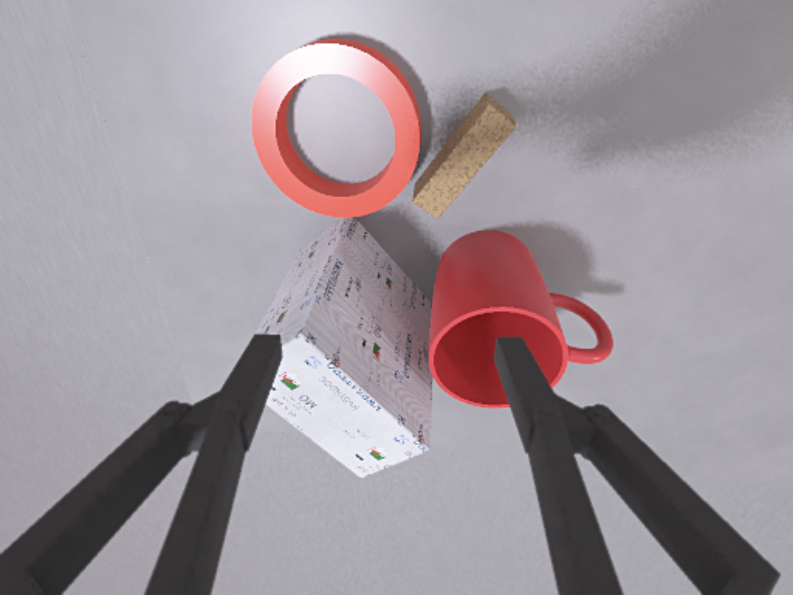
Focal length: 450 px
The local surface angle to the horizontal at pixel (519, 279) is 89 degrees.
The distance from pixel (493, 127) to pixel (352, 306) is 13.3 cm.
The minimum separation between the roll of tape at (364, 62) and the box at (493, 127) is 0.8 cm.
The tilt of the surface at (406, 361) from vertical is 0 degrees.
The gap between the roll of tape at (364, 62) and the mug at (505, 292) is 5.9 cm.
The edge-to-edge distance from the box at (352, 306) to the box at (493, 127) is 5.2 cm.
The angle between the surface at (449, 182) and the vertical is 90 degrees.
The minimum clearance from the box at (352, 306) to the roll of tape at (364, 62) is 0.6 cm.
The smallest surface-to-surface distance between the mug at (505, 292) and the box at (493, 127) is 3.2 cm.
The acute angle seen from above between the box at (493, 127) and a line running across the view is 55 degrees.
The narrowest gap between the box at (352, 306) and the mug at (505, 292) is 1.0 cm.
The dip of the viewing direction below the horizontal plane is 54 degrees.
